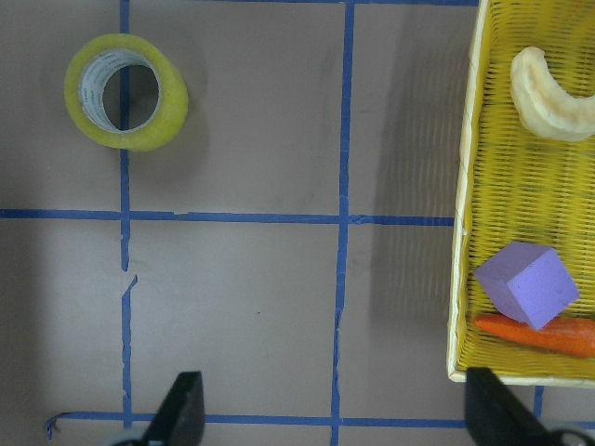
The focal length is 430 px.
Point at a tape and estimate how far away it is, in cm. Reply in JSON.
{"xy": [108, 53], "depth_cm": 42.2}
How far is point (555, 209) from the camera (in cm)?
47.4
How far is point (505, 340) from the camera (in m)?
0.474
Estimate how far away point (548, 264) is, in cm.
41.3
